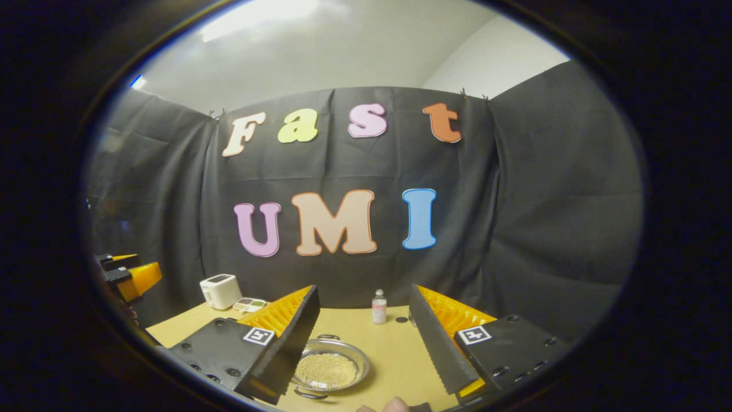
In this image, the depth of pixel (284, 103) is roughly 86.4 centimetres.
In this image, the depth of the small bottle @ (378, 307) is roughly 64.7 centimetres.
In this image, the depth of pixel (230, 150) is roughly 81.8 centimetres.
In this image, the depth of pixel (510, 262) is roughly 66.0 centimetres.
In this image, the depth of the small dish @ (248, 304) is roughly 67.9 centimetres.
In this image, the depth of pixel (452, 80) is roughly 123.2 centimetres.
